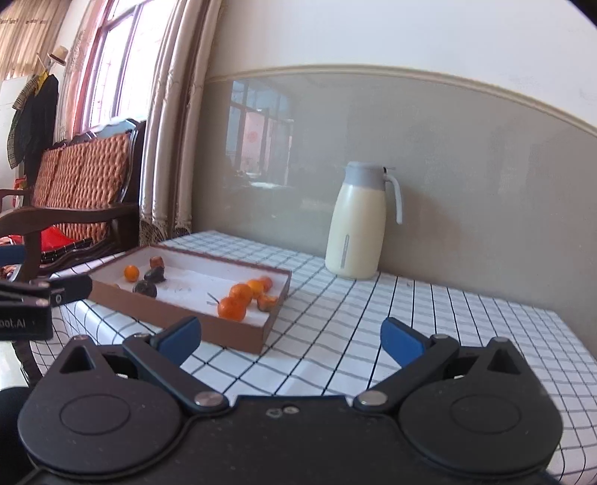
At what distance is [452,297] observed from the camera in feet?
1.97

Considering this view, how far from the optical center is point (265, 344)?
14.86 inches

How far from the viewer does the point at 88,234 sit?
3.133 ft

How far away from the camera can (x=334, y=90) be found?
2.280 feet

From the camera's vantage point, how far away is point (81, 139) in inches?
46.92

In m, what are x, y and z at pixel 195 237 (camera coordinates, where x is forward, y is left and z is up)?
(0.831, 0.301, 0.053)

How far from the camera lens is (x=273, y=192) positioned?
0.84 meters

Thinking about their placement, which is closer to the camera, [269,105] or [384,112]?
[384,112]

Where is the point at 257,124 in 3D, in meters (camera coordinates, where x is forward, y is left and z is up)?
(0.815, 0.111, 0.414)

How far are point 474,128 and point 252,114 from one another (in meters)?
0.67

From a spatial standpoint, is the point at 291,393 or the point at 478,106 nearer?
the point at 291,393

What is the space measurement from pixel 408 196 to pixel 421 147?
0.449 feet

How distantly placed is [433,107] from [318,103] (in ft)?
1.08

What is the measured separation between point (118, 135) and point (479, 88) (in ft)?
4.28

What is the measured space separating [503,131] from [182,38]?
3.435ft

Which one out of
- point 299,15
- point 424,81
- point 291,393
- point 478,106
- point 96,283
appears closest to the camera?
point 291,393

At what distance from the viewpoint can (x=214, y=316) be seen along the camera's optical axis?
0.34m

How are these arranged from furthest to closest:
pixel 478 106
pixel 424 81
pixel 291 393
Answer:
1. pixel 424 81
2. pixel 478 106
3. pixel 291 393

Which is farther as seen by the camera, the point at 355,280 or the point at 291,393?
the point at 355,280

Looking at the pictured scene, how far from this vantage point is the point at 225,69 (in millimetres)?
829

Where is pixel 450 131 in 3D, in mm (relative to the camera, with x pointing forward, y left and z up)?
(592, -413, 319)

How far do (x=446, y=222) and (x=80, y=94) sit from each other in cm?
238.8

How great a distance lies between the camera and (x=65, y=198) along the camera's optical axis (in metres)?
1.12
